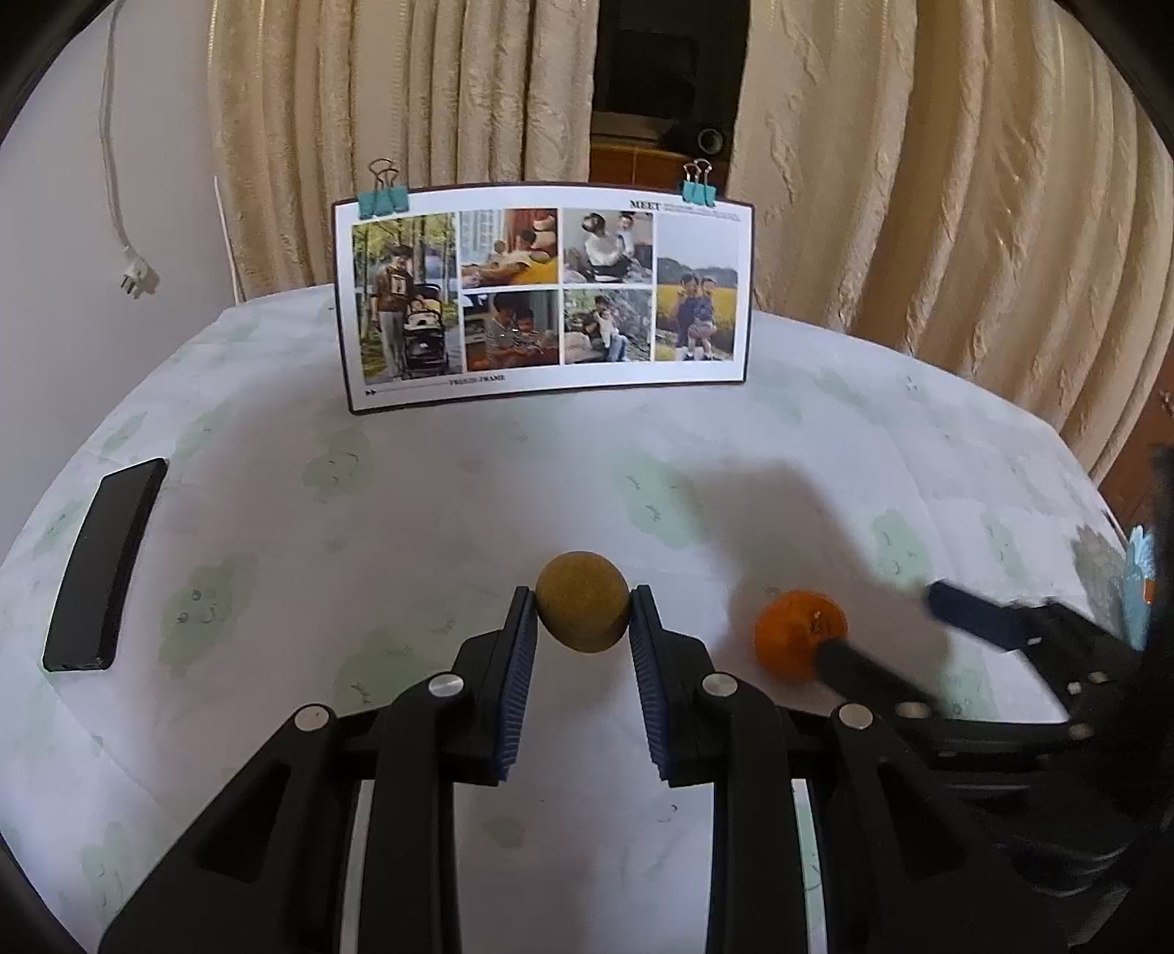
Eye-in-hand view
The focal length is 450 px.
depth check: moving the photo board seen at column 544, row 294 to the orange seen at column 798, row 632, does it go closer to the camera or farther from it?
Closer.
Does the small brown-yellow fruit seen at column 582, row 600 measure wider than 5 cm? (yes/no)
No.
Which is it in the photo: is the photo board seen at column 544, row 294 to the left or to the right of the orange seen at column 798, row 632?
Left.
